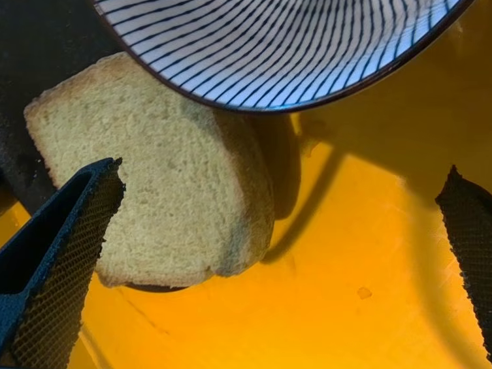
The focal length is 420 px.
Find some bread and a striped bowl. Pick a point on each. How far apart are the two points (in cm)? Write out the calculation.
Bread: at (160, 181), depth ≈ 16.7 cm
Striped bowl: at (277, 31), depth ≈ 12.5 cm
Difference in the image plane ≈ 6.1 cm
Depth difference = 16.7 - 12.5 = 4.2 cm
Distance = sqrt(difference in the image plane^2 + depth difference^2) = sqrt(6.1^2 + 4.2^2) = 7.4 cm
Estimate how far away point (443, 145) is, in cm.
13.2
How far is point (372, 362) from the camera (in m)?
0.183
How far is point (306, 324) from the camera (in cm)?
19.6
